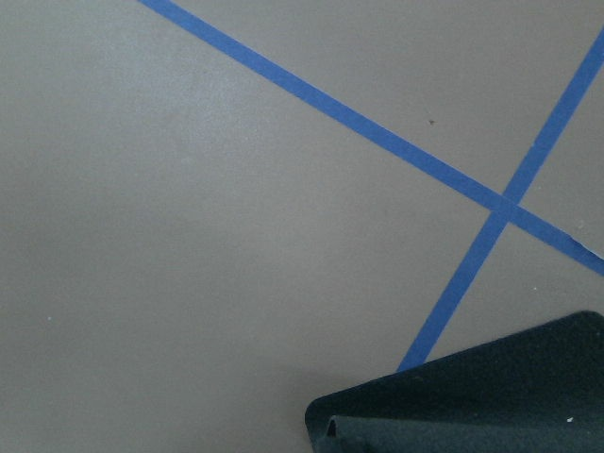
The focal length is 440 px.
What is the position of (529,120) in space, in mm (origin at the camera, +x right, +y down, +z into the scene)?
(124, -57, 236)

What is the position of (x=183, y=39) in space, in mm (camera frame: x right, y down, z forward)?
(-71, -112, 261)

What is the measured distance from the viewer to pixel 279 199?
0.805ft

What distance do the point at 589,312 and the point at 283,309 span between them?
6.19 inches

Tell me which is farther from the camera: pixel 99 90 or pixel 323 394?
pixel 99 90

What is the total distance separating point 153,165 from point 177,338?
3.95 inches

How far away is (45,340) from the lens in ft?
0.820

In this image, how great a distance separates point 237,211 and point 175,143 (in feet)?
0.182

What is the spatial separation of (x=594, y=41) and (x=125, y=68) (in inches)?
10.54

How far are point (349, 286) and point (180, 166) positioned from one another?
0.389 feet

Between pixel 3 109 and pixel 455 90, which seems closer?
pixel 455 90

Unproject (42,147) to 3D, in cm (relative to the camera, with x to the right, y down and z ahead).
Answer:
(-15.7, -4.7, 26.2)

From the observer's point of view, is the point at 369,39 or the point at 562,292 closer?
the point at 562,292

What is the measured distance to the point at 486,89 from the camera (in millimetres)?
240

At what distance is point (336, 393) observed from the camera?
0.754ft

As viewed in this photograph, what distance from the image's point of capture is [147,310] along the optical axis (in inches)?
9.68

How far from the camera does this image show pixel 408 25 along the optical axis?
24.8cm

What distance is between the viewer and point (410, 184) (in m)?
0.239

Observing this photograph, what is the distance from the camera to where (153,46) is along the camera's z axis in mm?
263

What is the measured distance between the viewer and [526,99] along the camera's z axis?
0.779ft

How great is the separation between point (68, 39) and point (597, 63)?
0.308 metres
